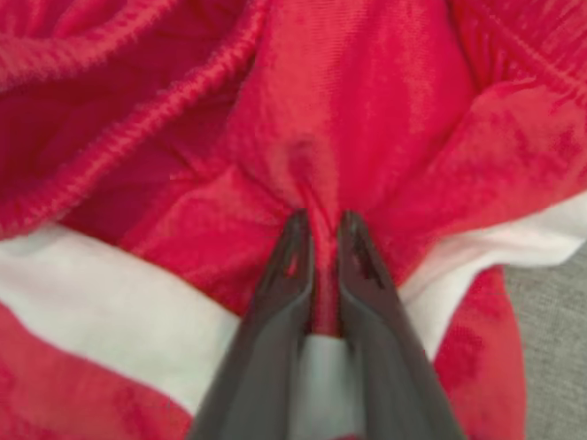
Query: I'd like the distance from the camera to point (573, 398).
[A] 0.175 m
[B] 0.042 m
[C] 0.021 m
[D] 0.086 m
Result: D
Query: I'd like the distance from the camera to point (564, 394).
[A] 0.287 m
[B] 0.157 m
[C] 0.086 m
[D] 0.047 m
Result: C
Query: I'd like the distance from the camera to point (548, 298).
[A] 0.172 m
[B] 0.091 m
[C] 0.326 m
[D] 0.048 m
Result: B
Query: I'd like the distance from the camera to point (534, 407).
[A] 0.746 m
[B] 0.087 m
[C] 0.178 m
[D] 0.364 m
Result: B
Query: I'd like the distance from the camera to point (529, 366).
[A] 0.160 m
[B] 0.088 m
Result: B
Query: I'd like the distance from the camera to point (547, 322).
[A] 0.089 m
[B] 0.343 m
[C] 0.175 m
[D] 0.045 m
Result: A
